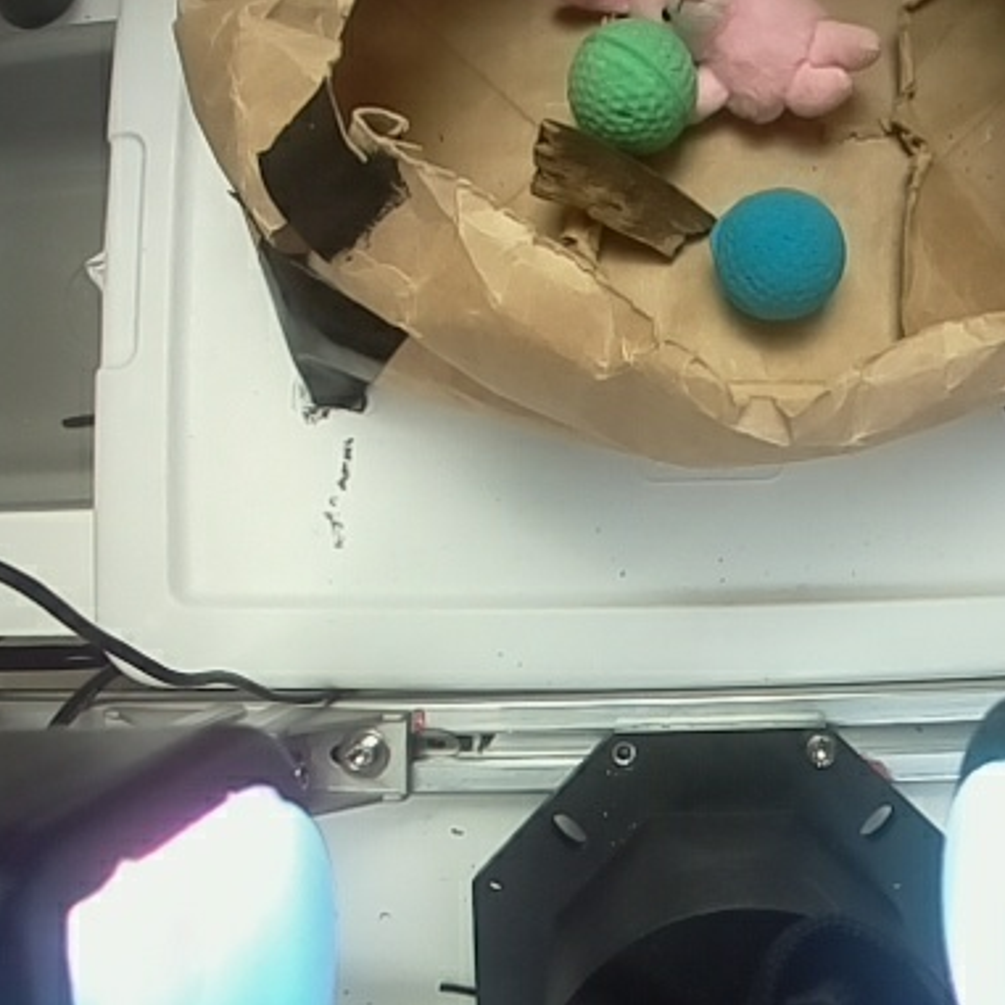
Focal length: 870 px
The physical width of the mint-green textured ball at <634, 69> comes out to 36 millimetres.
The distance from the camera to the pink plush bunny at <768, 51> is 262 millimetres.
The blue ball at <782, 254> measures 39 millimetres across.
